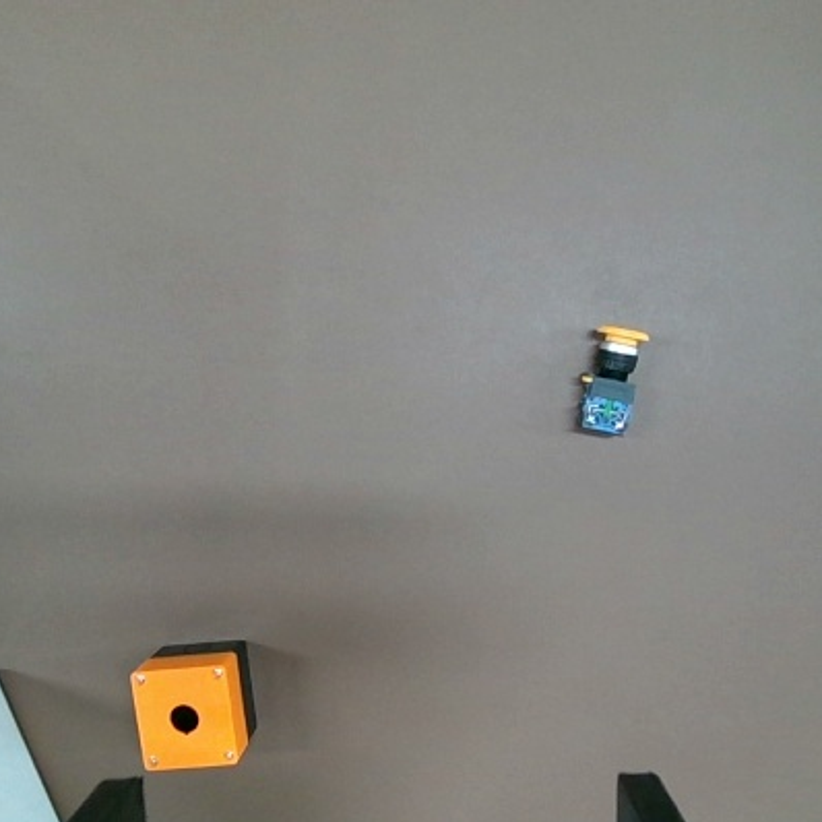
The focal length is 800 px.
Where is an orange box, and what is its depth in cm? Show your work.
Position in the image: (193, 697)
Endpoints: (189, 646), (198, 767)
Size in pixels = sqrt((198 - 189)^2 + (767 - 646)^2) = 121 px
True size ≈ 9.1 cm
Depth = focal length * true size / size in pixels = 800 * 9.1 / 121 = 60.2 cm
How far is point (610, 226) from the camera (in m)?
0.589
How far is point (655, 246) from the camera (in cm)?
59.1
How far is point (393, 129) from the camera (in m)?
0.585
